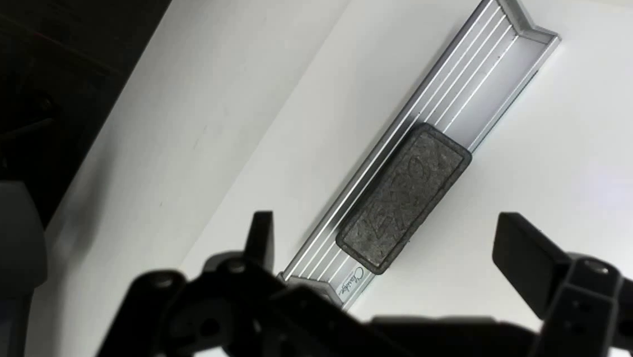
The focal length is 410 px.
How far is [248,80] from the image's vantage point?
0.693 metres

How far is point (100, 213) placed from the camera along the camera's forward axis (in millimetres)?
995

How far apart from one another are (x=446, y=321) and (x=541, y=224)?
0.868ft

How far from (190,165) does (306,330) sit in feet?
2.287

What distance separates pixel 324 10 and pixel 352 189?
0.361 meters

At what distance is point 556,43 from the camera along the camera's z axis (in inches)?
13.61

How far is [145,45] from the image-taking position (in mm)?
1235

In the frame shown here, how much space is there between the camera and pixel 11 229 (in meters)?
0.666

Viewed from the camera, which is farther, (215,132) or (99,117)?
(99,117)

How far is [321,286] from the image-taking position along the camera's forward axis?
381mm

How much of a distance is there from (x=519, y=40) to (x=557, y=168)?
113mm

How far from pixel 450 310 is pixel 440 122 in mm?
160

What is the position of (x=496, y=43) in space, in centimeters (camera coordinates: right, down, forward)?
(14.8, -11.2, 34.5)

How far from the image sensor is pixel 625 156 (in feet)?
0.975

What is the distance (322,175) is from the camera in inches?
18.65

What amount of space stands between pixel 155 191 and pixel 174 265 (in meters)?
0.215

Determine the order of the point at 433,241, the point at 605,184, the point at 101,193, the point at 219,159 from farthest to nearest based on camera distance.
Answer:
the point at 101,193 > the point at 219,159 > the point at 433,241 > the point at 605,184

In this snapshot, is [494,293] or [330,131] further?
[330,131]

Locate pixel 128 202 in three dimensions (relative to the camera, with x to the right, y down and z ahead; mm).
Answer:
(-414, 53, 889)

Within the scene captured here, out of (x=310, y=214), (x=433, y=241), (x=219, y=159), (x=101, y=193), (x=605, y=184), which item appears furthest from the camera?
(x=101, y=193)

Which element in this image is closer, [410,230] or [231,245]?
[410,230]

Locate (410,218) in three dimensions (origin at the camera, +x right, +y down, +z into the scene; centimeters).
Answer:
(7.6, 3.2, 33.4)

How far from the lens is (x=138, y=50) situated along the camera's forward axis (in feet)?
4.044
